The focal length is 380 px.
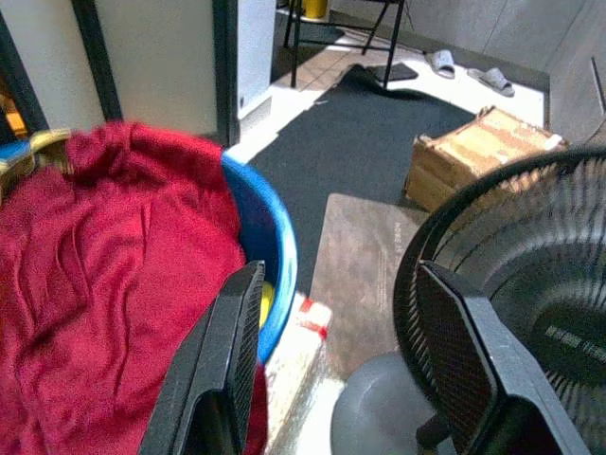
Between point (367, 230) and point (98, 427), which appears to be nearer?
point (98, 427)

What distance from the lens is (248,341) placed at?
0.289 ft

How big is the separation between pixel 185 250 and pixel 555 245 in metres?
0.314

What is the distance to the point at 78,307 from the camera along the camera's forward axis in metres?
0.264

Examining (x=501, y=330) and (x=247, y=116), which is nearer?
(x=501, y=330)

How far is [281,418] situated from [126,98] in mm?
879

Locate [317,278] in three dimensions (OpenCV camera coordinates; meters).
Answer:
(0.036, 0.135, 0.947)

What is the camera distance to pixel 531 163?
315 millimetres

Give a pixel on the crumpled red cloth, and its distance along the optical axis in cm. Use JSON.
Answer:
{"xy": [105, 285], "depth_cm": 28.0}

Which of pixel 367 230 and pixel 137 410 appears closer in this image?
pixel 137 410

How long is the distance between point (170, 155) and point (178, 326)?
0.596ft

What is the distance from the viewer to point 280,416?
50.3 centimetres

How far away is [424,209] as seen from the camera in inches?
46.06

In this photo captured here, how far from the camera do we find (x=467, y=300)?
8.5cm

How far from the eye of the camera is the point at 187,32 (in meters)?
0.982

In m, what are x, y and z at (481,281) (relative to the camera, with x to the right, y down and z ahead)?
(0.172, 0.056, 0.371)

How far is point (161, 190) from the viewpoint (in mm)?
370

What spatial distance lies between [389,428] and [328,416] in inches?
4.52
